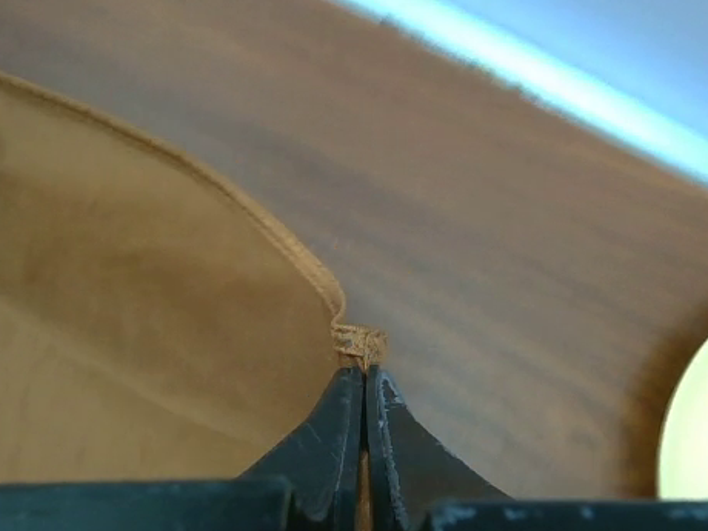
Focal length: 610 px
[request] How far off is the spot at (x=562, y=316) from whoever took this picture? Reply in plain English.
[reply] The range from the camera to the spot at (x=562, y=316) is 31.3 cm.
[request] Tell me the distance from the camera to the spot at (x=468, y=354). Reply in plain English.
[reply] The estimated depth of the spot at (x=468, y=354) from the camera is 30.8 cm.
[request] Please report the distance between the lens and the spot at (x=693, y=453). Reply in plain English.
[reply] The camera is separated from the spot at (x=693, y=453) by 29.4 cm.
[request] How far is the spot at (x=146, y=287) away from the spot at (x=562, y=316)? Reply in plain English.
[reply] The distance separating the spot at (x=146, y=287) and the spot at (x=562, y=316) is roughly 21.2 cm.
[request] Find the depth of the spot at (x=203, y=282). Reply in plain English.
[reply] Relative to the camera, the spot at (x=203, y=282) sits at a depth of 29.8 cm.
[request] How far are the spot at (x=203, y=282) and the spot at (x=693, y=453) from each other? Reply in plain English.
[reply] The real-world distance between the spot at (x=203, y=282) and the spot at (x=693, y=453) is approximately 26.0 cm.
